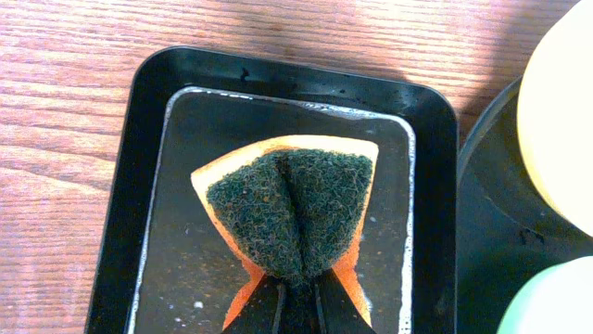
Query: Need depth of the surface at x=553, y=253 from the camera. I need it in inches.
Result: That's 8.7 in.
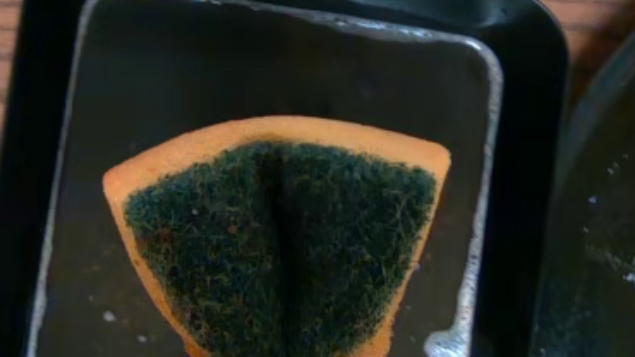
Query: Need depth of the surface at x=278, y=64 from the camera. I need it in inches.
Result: That's 8.7 in.
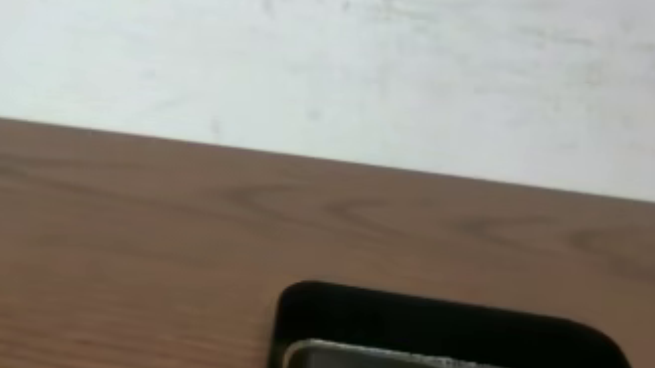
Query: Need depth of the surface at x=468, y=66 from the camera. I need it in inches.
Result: That's 22.9 in.
